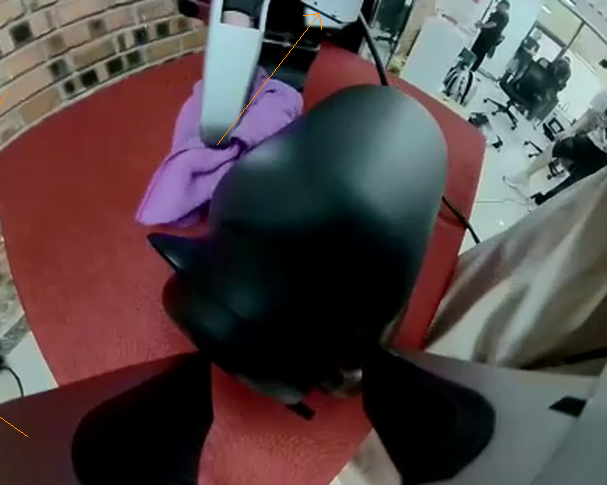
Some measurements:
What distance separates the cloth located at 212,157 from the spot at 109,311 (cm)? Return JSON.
{"answer_cm": 15.5}
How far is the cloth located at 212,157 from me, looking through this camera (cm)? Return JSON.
{"answer_cm": 14.1}
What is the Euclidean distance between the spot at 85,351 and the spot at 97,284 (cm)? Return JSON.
{"answer_cm": 5.9}
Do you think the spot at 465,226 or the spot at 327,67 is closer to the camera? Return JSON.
{"answer": "spot at 465,226"}
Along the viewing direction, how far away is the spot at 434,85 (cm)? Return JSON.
{"answer_cm": 128.6}
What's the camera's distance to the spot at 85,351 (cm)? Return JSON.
{"answer_cm": 13.8}
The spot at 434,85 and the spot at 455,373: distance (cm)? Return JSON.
{"answer_cm": 185.0}
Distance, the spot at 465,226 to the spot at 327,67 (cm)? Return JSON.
{"answer_cm": 42.3}
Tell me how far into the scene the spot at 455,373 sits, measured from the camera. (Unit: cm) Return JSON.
{"answer_cm": 5.3}
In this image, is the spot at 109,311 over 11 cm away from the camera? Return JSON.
{"answer": true}
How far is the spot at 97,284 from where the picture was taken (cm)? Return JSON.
{"answer_cm": 16.4}
